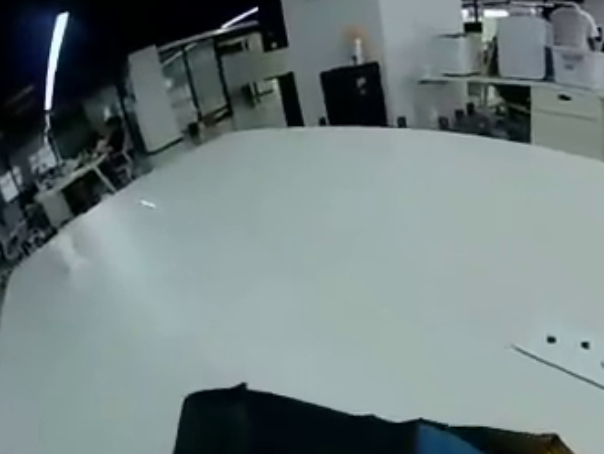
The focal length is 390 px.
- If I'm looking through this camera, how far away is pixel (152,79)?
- It's about 541.8 centimeters away.
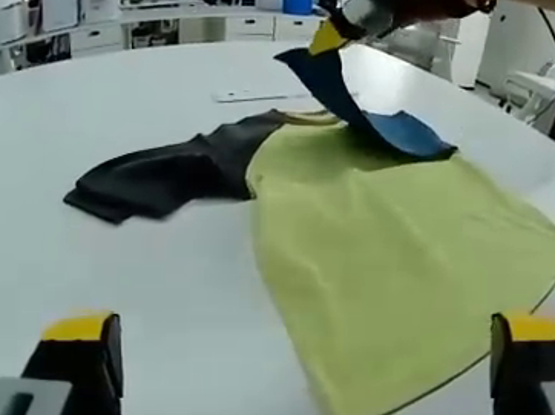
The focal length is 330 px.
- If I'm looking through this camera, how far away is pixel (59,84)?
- It's about 61.1 centimeters away.
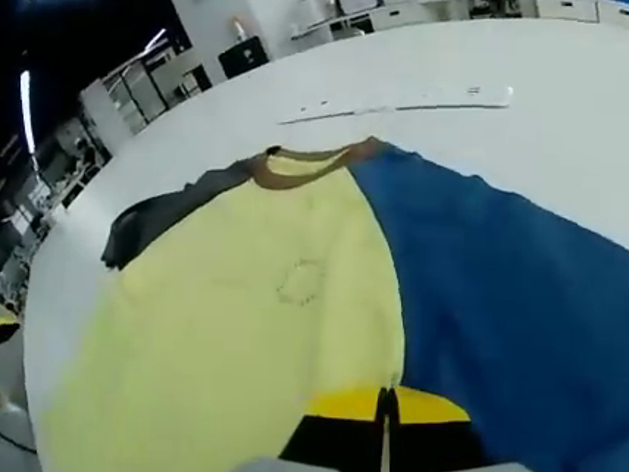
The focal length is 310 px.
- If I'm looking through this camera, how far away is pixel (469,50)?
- It's about 40.5 centimeters away.
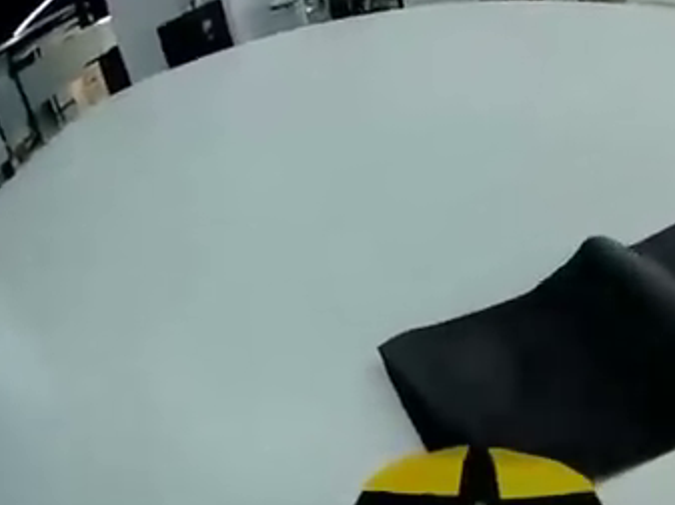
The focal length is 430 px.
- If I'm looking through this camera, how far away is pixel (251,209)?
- It's about 31.6 centimeters away.
